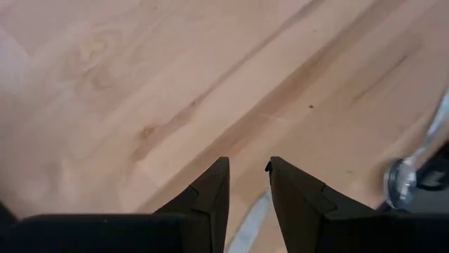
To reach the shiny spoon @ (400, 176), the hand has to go right.
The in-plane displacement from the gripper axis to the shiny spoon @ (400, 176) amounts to 18.7 centimetres to the right and 8.3 centimetres down.
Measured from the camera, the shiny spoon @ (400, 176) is 25.6 centimetres away.
